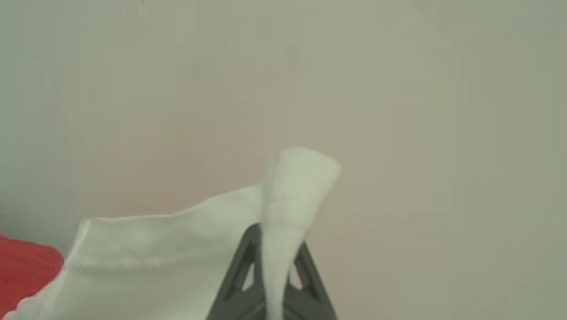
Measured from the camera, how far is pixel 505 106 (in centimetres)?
32.4

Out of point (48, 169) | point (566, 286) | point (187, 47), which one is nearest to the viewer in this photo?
point (566, 286)

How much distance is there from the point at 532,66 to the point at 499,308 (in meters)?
0.190

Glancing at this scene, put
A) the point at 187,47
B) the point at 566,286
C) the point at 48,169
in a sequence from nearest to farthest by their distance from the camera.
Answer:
1. the point at 566,286
2. the point at 187,47
3. the point at 48,169

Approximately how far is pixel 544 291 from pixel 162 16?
422 millimetres

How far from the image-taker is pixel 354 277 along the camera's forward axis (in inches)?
14.83

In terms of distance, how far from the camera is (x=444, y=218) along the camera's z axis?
0.345m

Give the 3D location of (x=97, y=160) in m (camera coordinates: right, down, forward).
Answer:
(-0.212, 0.001, 0.483)

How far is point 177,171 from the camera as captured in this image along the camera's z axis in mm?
443

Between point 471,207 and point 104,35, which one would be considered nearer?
point 471,207

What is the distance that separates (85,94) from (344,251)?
1.093ft

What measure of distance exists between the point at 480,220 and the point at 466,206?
0.61 inches

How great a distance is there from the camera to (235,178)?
41.7 centimetres

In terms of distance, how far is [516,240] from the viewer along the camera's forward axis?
324 millimetres

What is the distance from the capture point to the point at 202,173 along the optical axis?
43.1cm

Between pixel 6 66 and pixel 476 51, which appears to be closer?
pixel 476 51

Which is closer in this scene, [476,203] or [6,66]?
[476,203]

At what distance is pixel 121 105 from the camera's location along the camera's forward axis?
1.520ft

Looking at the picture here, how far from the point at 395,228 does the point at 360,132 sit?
0.088m

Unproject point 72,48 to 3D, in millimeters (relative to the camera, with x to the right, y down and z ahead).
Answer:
(-233, -122, 484)

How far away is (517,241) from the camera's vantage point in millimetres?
324

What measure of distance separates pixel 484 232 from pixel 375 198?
0.302ft

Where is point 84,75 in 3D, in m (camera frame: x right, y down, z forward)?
(-0.219, -0.092, 0.481)
